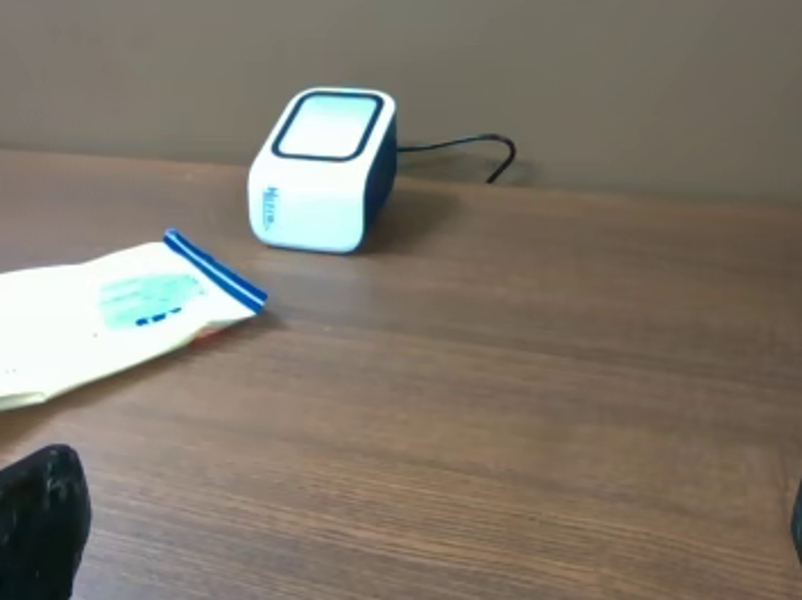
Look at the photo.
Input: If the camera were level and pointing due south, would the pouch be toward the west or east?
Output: East.
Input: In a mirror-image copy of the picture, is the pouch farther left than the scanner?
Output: No.
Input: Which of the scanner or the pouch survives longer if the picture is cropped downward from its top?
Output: The pouch.
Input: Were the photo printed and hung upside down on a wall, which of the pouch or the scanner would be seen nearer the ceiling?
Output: The pouch.
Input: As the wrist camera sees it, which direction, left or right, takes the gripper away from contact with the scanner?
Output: Right.
